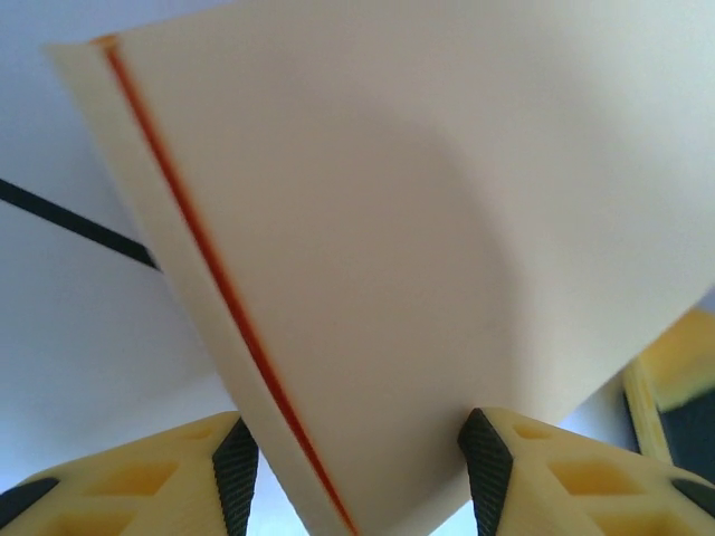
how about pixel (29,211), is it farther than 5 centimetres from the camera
Yep.
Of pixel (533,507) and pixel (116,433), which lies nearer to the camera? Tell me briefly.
Looking at pixel (533,507) and pixel (116,433), what sits nearer the lens is pixel (533,507).
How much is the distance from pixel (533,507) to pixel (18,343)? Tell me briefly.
Pixel (533,507) and pixel (18,343) are 10.4 centimetres apart.
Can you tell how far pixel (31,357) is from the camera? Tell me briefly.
The estimated depth of pixel (31,357) from the camera is 9.5 centimetres.
